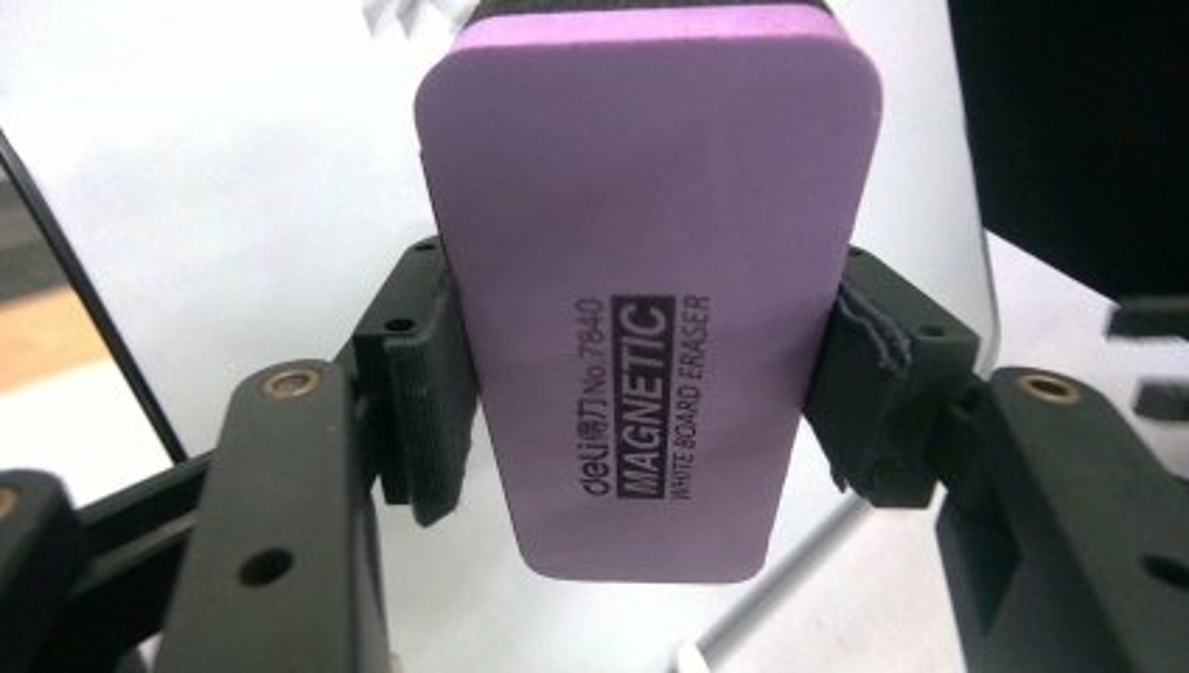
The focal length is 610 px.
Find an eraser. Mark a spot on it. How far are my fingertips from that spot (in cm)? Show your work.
Where the fingertips would meet: pixel (621, 310), depth ≈ 10.8 cm
Eraser: pixel (646, 211), depth ≈ 8.3 cm
Ahead = object depth - fingertip depth = 8.3 - 10.8 = -2.5 cm
Right of the fingertips ≈ 0.2 cm
Down from the fingertips ≈ -1.2 cm
Straight-line distance = sqrt(ahead^2 + right^2 + down^2) = sqrt((-2.5)^2 + 0.2^2 + (-1.2)^2) = 2.8 cm
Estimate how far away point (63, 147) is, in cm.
13.2
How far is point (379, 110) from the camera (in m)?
0.168
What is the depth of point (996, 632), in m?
0.066
